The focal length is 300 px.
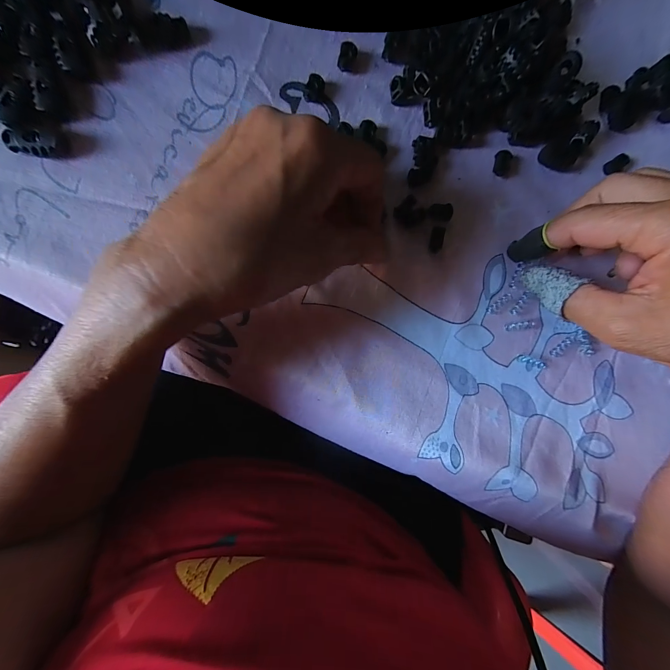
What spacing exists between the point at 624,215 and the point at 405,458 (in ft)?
0.594

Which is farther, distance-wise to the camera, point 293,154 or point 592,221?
point 592,221

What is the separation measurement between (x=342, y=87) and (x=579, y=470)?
0.306 m

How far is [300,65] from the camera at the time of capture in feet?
0.637

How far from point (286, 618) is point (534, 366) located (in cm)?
20.5

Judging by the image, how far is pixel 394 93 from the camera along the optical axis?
0.194 meters

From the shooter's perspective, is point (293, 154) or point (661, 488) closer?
point (293, 154)

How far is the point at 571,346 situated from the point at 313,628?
226 millimetres

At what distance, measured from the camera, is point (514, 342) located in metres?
0.211

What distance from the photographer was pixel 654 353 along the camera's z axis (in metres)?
0.149

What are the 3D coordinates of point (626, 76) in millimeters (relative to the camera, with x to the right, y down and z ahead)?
(209, -185, 218)

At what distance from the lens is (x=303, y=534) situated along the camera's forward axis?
0.623 ft

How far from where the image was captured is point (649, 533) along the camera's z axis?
0.202m

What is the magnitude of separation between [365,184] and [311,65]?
107 millimetres

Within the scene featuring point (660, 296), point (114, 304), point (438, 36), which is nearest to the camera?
point (114, 304)

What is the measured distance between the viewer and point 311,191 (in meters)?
0.124

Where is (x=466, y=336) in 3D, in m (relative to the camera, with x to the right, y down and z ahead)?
(0.089, 0.001, 0.206)

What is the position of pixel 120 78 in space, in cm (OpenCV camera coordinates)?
(-12.7, -15.3, 18.1)

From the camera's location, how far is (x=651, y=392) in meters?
0.220

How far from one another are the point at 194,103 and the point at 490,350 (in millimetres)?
246

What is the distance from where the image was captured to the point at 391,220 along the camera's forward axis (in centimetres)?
19.9

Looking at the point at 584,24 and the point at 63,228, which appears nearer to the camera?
the point at 63,228

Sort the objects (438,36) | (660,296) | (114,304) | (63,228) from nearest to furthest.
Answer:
(114,304) → (660,296) → (63,228) → (438,36)
